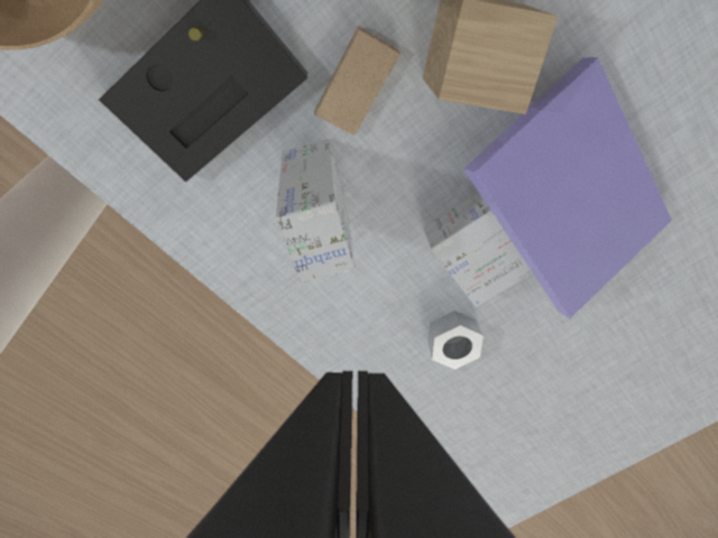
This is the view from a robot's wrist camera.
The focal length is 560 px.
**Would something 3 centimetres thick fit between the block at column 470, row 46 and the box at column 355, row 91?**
No.

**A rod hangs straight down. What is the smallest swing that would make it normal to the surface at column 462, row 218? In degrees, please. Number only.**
90

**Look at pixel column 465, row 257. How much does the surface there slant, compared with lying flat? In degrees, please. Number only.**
0

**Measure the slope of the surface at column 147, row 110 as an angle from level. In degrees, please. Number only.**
0

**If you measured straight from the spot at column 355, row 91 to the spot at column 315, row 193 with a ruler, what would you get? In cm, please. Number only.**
8

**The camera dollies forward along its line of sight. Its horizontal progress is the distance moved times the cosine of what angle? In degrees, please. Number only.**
58

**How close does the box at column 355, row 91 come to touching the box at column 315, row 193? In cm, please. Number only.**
1

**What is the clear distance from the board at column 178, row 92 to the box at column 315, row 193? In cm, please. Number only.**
3

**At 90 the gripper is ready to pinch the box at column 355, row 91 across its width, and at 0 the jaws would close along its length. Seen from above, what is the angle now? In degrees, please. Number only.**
62

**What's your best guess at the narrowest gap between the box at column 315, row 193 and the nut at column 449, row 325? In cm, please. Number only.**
13

